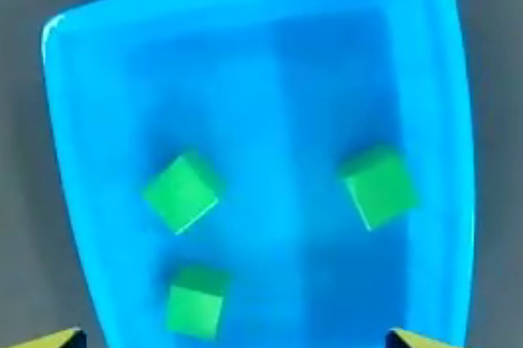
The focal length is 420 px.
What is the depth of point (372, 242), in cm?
23.1
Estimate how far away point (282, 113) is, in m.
0.218
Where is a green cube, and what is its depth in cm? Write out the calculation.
Location: (380, 185)
Endpoints: (352, 199), (407, 172)
Apparent size = √((407 − 352)² + (199 − 172)²) = 61 px
Real size ≈ 2.9 cm
Depth = focal length × real size ÷ apparent size = 420 × 2.9 ÷ 61 = 20.0 cm
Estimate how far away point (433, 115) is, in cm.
16.8
